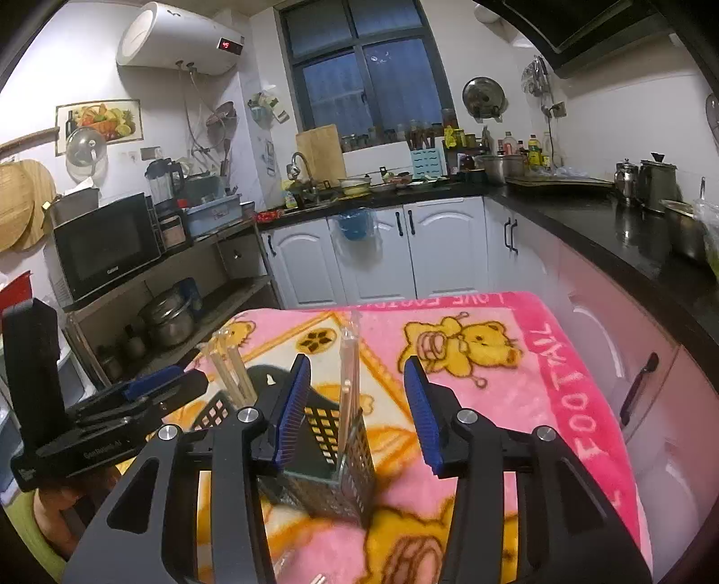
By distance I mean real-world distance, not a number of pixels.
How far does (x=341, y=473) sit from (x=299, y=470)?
7.9cm

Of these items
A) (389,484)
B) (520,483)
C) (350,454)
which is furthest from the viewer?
(389,484)

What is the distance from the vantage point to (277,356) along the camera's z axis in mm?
542

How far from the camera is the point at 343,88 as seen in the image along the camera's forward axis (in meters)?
1.671

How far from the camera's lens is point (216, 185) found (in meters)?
1.397

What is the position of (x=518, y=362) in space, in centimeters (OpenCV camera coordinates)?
(25.0, 10.4, 36.5)

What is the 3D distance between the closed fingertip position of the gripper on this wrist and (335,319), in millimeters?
512

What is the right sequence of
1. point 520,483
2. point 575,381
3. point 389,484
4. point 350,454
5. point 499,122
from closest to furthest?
point 520,483 → point 350,454 → point 389,484 → point 575,381 → point 499,122

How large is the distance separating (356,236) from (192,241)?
2.607ft

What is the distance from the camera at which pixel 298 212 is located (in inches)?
57.69

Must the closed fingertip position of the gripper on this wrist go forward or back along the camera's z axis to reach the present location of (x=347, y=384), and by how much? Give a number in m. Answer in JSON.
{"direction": "forward", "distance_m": 0.063}

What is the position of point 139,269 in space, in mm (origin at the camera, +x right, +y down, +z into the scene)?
(-784, -91, 765)

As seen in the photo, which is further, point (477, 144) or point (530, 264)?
point (477, 144)

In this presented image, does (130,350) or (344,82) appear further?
(344,82)

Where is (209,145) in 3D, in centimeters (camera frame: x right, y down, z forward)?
(-101.7, -103.3, 150.1)

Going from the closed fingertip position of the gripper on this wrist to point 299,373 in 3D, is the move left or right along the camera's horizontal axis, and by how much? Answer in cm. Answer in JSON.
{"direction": "left", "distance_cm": 2.4}

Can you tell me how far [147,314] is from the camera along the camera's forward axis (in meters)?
0.904

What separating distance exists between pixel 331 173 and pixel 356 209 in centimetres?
61.8

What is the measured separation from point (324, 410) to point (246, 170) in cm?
187.7

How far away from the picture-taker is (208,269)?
1578 millimetres

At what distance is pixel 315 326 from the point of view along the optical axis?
62.8cm

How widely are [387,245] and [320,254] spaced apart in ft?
1.261

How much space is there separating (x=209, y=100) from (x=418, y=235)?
5.753 feet

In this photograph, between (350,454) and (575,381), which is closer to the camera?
(350,454)

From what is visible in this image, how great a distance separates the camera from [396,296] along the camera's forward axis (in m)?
1.559

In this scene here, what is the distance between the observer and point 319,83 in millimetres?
1690

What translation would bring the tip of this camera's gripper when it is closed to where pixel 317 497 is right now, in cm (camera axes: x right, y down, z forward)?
(-3.7, 14.7, 6.9)
